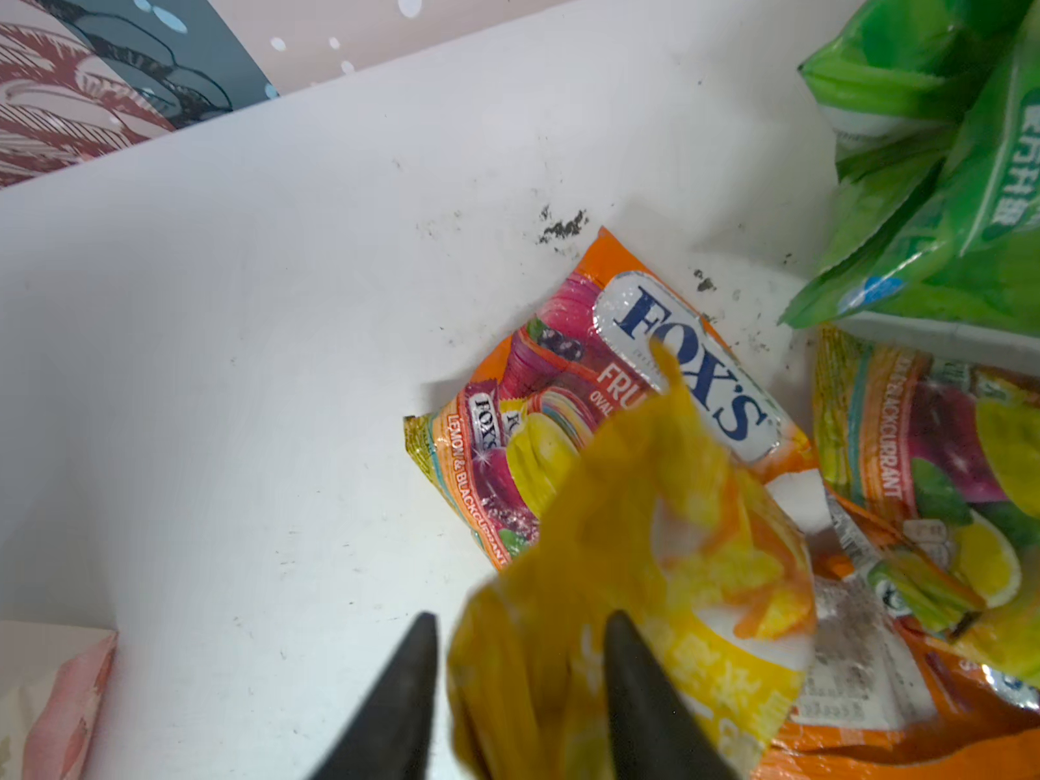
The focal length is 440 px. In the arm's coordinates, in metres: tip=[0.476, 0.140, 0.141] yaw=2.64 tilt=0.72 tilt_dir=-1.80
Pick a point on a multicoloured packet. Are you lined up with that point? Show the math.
Multicoloured packet: pixel (985, 469)
Going straight down, the gripper lands at: (575, 553)
Error right in the image ≈ 0.136 m
Error up in the image ≈ 0.035 m
Image right, in the arm's axes = (cos(yaw), sin(yaw)) = (cos(2.64), sin(2.64)) = (-0.877, 0.481)
Image up, in the arm's axes = (-sin(yaw), cos(yaw)) = (-0.481, -0.877)
Move = error right × image right + error up × image up = 0.136 × (-0.877, 0.481) + 0.035 × (-0.481, -0.877) = (-0.136, 0.035) m
Target = tip + move = (0.476, 0.140) + (-0.136, 0.035) = (0.340, 0.175) m
Length of the move = √((-0.136)² + 0.035²) = 0.140 m
Lined up (within 0.02 m)? 0.140 ≥ 0.02, so no
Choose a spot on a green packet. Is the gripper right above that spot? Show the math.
Green packet: pixel (994, 215)
Going straight down, the gripper lands at: (575, 553)
Error right in the image ≈ 0.129 m
Error up in the image ≈ 0.098 m
Image right, in the arm's axes = (cos(yaw), sin(yaw)) = (cos(2.64), sin(2.64)) = (-0.877, 0.481)
Image up, in the arm's axes = (-sin(yaw), cos(yaw)) = (-0.481, -0.877)
Move = error right × image right + error up × image up = 0.129 × (-0.877, 0.481) + 0.098 × (-0.481, -0.877) = (-0.160, -0.024) m
Target = tip + move = (0.476, 0.140) + (-0.160, -0.024) = (0.316, 0.116) m
Length of the move = √((-0.160)² + (-0.024)²) = 0.162 m
Lined up (within 0.02 m)? 0.162 ≥ 0.02, so no
